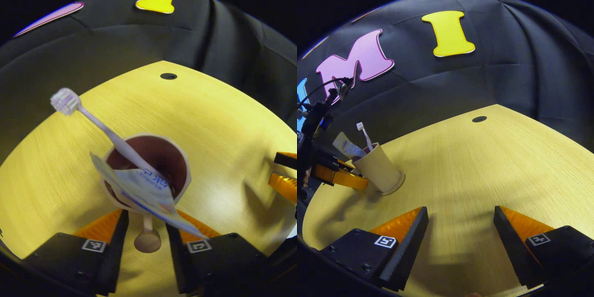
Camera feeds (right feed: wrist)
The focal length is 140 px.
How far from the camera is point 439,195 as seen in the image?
209 millimetres

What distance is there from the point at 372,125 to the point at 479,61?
1.820 ft

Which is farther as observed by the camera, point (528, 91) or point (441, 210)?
point (528, 91)

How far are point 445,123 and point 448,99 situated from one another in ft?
0.392

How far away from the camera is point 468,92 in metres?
0.501

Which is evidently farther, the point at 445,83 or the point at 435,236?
the point at 445,83

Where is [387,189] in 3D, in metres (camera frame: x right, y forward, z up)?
(-0.130, 0.260, -0.101)

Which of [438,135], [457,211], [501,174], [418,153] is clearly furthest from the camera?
[438,135]

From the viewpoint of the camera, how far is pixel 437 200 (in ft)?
0.658

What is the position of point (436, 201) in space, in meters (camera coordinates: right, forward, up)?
(-0.016, 0.199, -0.097)

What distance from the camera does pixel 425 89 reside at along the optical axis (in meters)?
0.472

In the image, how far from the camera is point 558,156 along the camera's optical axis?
173 millimetres

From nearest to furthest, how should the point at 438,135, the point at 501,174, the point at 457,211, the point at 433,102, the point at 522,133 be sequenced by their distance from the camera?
the point at 457,211
the point at 501,174
the point at 522,133
the point at 438,135
the point at 433,102

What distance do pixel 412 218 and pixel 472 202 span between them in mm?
93

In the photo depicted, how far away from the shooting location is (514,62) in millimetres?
391

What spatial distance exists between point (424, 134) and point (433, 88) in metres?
0.210

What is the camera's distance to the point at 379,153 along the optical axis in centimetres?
24.7

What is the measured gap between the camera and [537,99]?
0.439m

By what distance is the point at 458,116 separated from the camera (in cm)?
56.2

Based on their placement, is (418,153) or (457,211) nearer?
(457,211)

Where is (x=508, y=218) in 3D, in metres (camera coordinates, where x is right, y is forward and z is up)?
(0.060, 0.102, -0.078)

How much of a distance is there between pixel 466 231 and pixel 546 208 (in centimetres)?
10.9

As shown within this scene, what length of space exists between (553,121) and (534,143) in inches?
13.42
